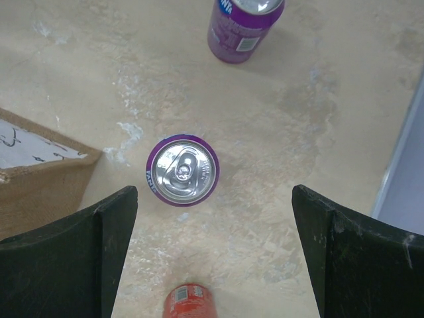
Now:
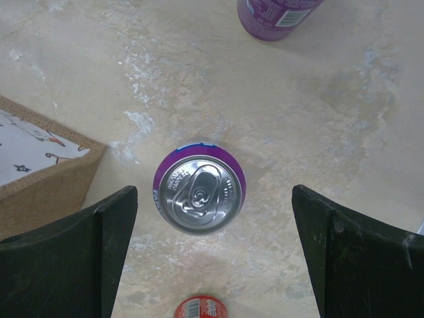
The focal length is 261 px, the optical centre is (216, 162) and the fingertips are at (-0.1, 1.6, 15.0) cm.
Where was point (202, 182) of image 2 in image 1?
[185, 161]
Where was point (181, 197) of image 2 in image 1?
[168, 173]
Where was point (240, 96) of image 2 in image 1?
[213, 107]
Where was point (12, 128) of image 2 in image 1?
[20, 139]
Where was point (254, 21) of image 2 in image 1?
[220, 48]
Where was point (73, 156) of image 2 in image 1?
[74, 157]
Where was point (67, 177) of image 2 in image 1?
[68, 177]
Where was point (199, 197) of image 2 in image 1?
[182, 172]
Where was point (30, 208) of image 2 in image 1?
[35, 203]
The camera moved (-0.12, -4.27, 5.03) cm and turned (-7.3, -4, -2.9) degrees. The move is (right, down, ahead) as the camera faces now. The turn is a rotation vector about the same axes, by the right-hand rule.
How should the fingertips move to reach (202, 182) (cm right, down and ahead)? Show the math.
In image 1: (185, 161)
Lens distortion: small
Without the rotation = (185, 161) rotated by (7.3, 4, 2.9) degrees = (204, 127)
Shift in y = 127 − 182 = -55 px
Pixels from centre = 127 − 162 = -35 px
Depth = (focal length × move down − pixels from centre × move ahead) ÷ shift = (261 × (-4.27) − (-35) × 5.03) ÷ (-55) = (-1114.47 − (-176.05)) ÷ (-55) = -938.42 ÷ (-55) = 17.1 cm
Right of the camera = (x − centre x) × depth ÷ focal length = (202 − 216) × 17.1 ÷ 261 = -0.9 cm
Down from the camera = (y − centre y) × depth ÷ focal length = (182 − 162) × 17.1 ÷ 261 = 1.3 cm
Offset = (right, down, depth) − fingertips = (-0.9, 1.3, 17.1) − (-0.1, 1.6, 15.0) = (-0.8, -0.3, 2.1) cm
Would closing now pinch that exact spot? maybe
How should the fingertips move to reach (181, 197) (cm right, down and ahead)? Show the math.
In image 1: (168, 173)
Lens distortion: small
Without the rotation = (168, 173) rotated by (7.3, 4, 2.9) degrees = (187, 138)
Shift in y = 138 − 197 = -59 px
Pixels from centre = 138 − 162 = -24 px
Depth = (focal length × move down − pixels from centre × move ahead) ÷ shift = (261 × (-4.27) − (-24) × 5.03) ÷ (-59) = (-1114.47 − (-120.72)) ÷ (-59) = -993.75 ÷ (-59) = 16.8 cm
Right of the camera = (x − centre x) × depth ÷ focal length = (181 − 216) × 16.8 ÷ 261 = -2.3 cm
Down from the camera = (y − centre y) × depth ÷ focal length = (197 − 162) × 16.8 ÷ 261 = 2.3 cm
Offset = (right, down, depth) − fingertips = (-2.3, 2.3, 16.8) − (-0.1, 1.6, 15.0) = (-2.2, 0.7, 1.8) cm
Would closing now pinch that exact spot? no
